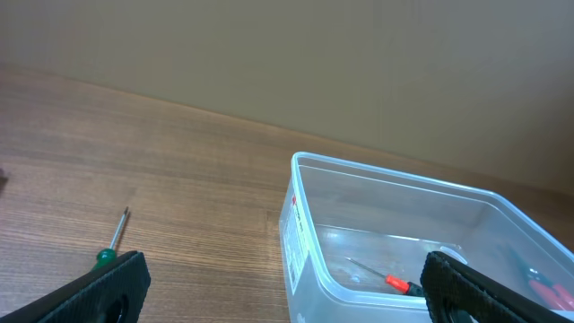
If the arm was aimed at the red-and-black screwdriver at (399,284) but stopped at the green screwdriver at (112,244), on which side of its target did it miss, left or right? left
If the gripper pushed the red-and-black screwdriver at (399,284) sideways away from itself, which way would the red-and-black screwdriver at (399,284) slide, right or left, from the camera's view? right
